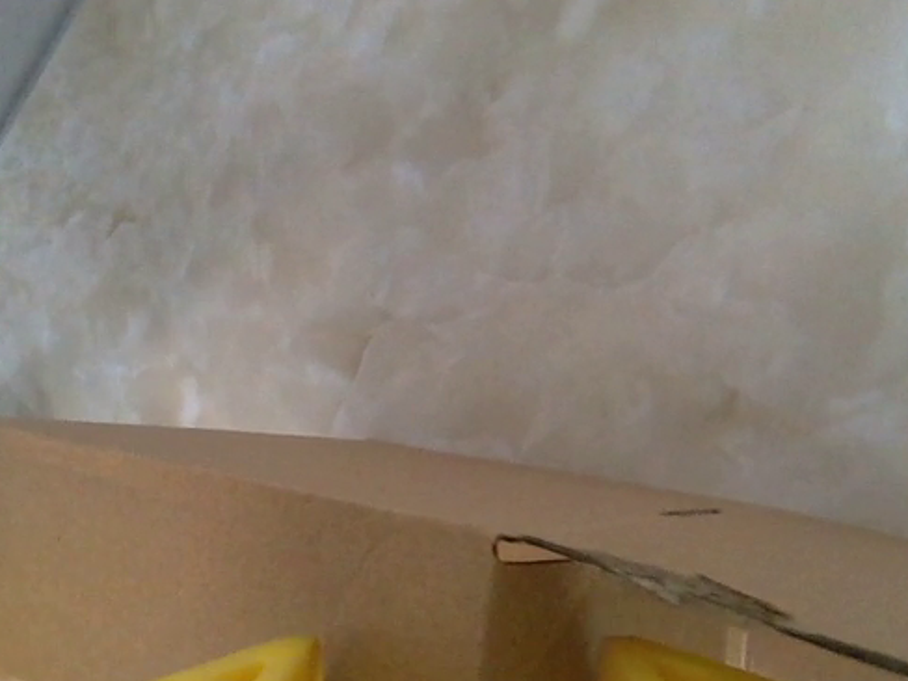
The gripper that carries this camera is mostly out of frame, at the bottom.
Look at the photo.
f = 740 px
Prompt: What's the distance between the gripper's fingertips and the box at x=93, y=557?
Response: about 7.0 centimetres

